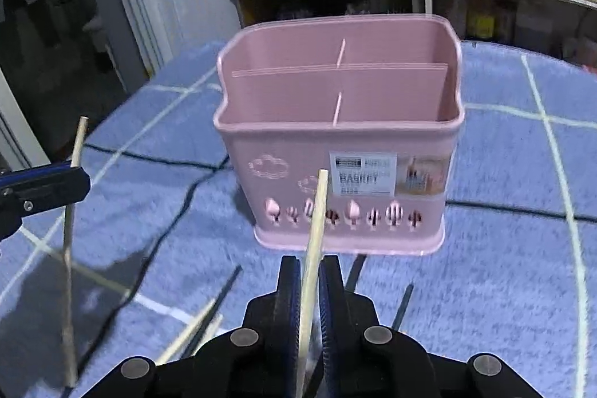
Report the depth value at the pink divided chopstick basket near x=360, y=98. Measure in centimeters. 22.0 centimeters.
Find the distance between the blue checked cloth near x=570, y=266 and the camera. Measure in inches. 7.9 inches.
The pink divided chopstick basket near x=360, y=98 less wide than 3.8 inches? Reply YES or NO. NO.
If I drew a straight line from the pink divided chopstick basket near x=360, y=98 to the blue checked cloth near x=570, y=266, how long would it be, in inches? 7.8 inches.
